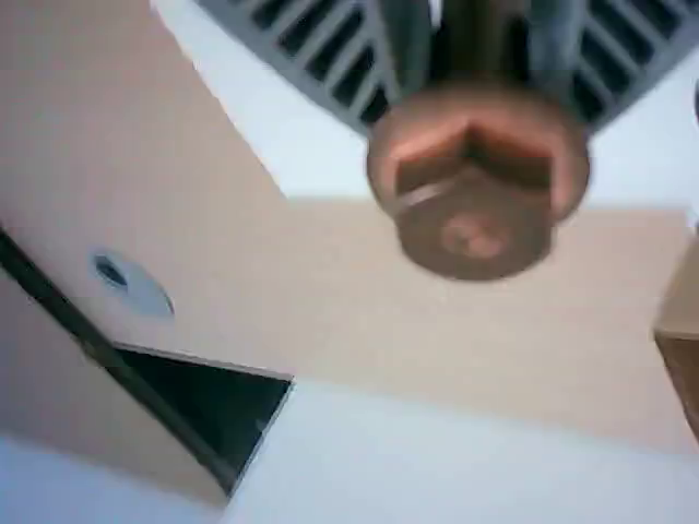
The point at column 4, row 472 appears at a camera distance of 20.0 cm.
